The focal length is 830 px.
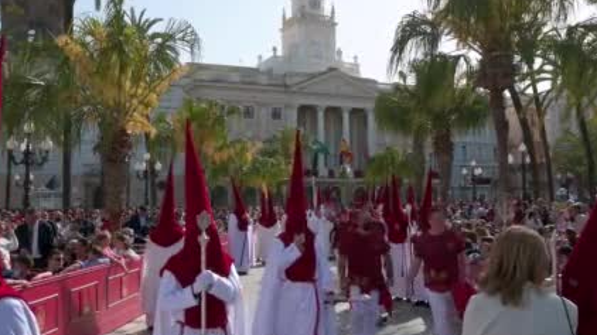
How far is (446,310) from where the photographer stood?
9.03 meters

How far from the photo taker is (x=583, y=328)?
4059 millimetres

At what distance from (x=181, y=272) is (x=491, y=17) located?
1166cm

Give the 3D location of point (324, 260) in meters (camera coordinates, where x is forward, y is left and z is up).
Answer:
(9.22, -0.29, -1.04)

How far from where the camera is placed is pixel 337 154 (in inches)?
3121

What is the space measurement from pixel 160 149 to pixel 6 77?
68.8 ft

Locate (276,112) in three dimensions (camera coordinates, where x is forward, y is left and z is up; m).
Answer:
(75.60, 2.01, 5.06)

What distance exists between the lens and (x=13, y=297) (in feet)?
10.7

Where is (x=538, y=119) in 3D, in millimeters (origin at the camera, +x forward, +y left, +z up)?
(21894, -6379, 1280)

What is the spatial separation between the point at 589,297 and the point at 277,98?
71.8m

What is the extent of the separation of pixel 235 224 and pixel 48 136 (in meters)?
5.56

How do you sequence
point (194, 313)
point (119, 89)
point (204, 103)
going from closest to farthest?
point (194, 313), point (119, 89), point (204, 103)

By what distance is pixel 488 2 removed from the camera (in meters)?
15.8

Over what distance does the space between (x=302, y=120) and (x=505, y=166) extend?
60684 millimetres

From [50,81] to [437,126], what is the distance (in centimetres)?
1191

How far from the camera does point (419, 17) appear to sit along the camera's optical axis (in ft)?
57.5

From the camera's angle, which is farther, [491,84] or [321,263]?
[491,84]

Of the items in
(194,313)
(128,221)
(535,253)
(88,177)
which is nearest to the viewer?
(535,253)

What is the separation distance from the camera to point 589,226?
407 cm

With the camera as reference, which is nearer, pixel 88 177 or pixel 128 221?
pixel 128 221

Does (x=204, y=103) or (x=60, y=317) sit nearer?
(x=60, y=317)

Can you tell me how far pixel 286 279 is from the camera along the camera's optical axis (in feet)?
28.0

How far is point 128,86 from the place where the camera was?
16640mm
